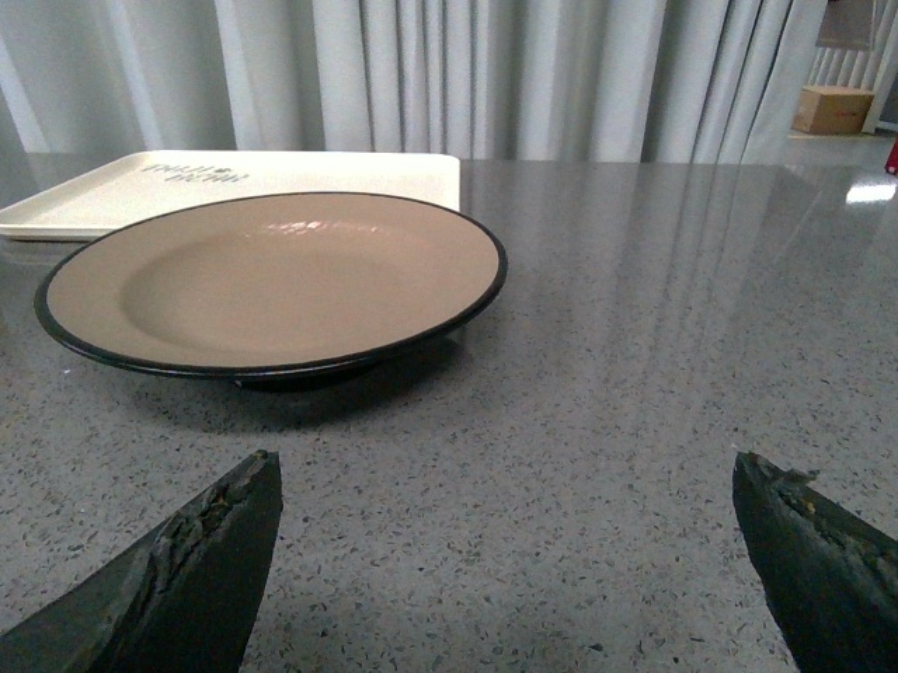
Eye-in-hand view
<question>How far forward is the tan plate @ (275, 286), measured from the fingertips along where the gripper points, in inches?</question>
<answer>8.5 in more.</answer>
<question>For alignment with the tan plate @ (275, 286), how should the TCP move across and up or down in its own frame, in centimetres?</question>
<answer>You'd move 10.9 cm to the left and 6.2 cm down.</answer>
